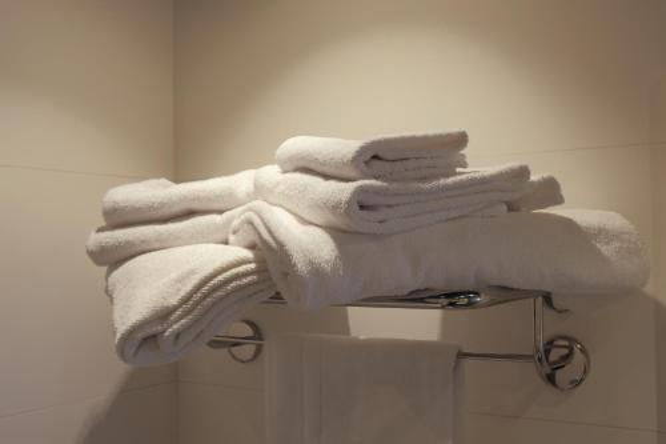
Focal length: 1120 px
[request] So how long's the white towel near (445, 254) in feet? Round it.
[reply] 2 feet.
